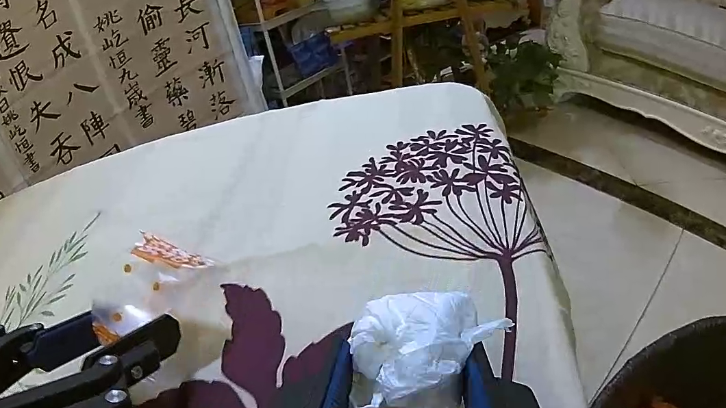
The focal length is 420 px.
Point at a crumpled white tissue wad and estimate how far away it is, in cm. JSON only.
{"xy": [417, 352], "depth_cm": 10.7}
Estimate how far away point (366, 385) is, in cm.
10.9
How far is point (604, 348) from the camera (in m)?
0.82
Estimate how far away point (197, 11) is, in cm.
79.7
